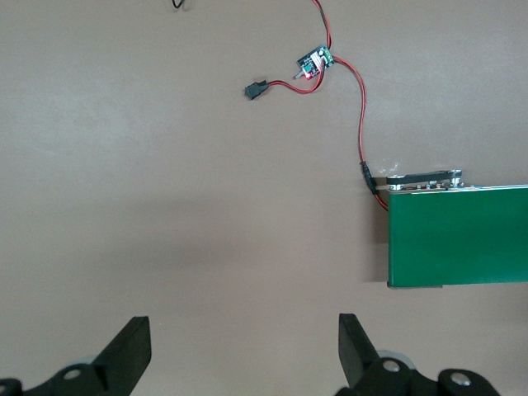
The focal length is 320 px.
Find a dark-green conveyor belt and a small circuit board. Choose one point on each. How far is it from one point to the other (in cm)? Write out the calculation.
Dark-green conveyor belt: pixel (457, 236), depth ≈ 48.0 cm
Small circuit board: pixel (313, 61), depth ≈ 50.6 cm
Gap across the image ≈ 34.8 cm
Depth gap = 50.6 − 48.0 = 2.6 cm
Straight-line distance = √(gap across the image² + depth gap²) = √(34.8² + 2.6²) = 34.9 cm
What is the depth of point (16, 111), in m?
0.56
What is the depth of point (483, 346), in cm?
58.5
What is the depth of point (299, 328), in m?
0.60
